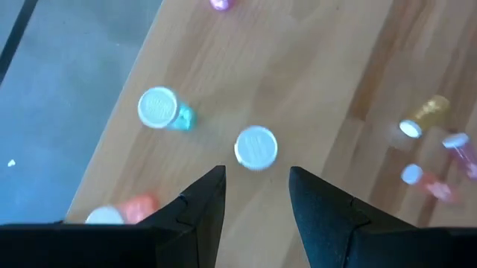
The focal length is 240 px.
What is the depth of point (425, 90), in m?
0.34
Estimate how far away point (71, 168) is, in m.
1.25
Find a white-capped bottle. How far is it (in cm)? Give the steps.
Pixel: (256, 147)
Edge pixels: (256, 125), (256, 170)
Span in the image = 170 - 125 = 45 px
Physical span ≈ 2.8 cm
Depth = focal length · physical span / span in the image = 240 · 2.8 / 45 = 14.9 cm
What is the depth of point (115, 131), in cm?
22.2
